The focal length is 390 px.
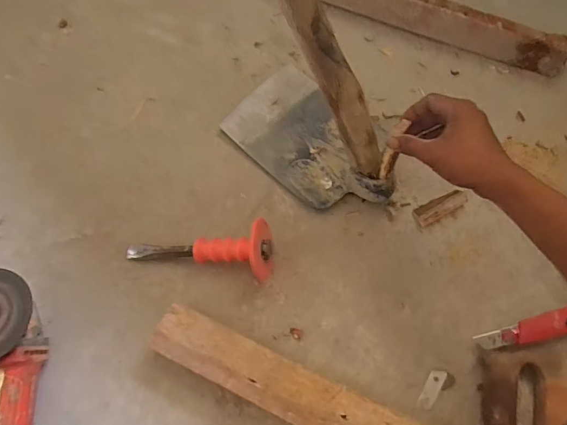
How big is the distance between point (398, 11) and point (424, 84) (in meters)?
0.131

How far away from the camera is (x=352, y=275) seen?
0.526 metres

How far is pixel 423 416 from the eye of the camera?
0.453 meters

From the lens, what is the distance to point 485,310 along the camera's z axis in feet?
1.613

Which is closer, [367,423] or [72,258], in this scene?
[367,423]

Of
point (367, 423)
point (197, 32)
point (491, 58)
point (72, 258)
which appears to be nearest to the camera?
point (367, 423)

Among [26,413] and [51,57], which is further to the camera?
[51,57]

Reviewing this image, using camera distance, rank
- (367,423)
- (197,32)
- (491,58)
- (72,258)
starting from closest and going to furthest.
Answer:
(367,423), (72,258), (491,58), (197,32)

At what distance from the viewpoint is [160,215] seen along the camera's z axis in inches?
23.16

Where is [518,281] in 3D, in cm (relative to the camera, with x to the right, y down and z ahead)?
(31.4, 9.2, 49.8)

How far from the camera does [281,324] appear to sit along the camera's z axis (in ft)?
1.665

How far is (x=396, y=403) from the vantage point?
0.465 m

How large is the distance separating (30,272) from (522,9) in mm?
917

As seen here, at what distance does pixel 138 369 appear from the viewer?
20.00 inches

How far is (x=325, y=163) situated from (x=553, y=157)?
0.346 m

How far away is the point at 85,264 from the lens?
55.6cm

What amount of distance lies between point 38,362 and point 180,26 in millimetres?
568

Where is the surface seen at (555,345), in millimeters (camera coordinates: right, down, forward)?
(329, 161, 448)

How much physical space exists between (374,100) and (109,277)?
1.558 ft

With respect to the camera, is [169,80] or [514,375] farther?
[169,80]

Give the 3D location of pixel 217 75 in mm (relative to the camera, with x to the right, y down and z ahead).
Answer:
(-109, -229, 667)

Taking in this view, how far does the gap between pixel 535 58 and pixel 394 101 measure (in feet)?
0.771

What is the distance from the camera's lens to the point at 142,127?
642 mm
